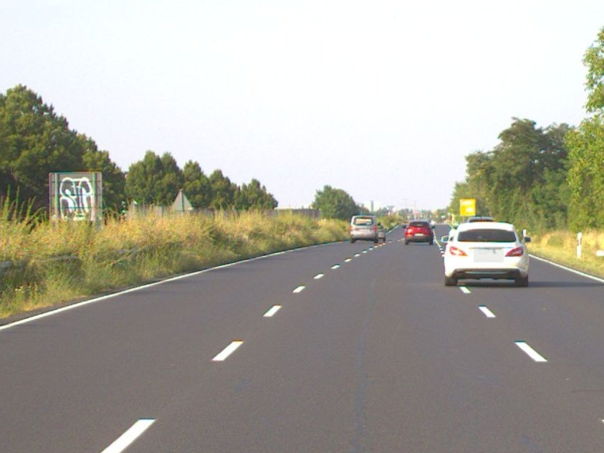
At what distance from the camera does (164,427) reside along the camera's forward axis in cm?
1824

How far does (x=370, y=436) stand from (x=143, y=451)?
6.21 ft

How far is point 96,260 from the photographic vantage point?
162ft

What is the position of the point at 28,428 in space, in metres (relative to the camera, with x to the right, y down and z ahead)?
(-2.02, 1.49, 18.21)

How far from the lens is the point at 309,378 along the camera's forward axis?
930 inches

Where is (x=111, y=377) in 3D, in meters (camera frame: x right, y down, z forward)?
(-1.85, 1.46, 23.93)

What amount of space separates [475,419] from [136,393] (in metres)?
3.76

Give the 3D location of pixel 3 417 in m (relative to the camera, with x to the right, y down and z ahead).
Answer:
(-2.24, 1.42, 18.49)

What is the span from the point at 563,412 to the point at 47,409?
13.6 ft

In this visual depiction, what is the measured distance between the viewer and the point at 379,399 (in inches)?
823

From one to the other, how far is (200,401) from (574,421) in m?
3.66

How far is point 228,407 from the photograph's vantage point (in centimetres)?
1989

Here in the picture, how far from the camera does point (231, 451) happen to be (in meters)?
16.3

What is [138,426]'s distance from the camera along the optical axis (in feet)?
60.2

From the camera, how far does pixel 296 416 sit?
19125 millimetres

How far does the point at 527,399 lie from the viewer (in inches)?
821

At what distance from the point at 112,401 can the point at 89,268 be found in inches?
1148

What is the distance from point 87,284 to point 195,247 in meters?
25.1
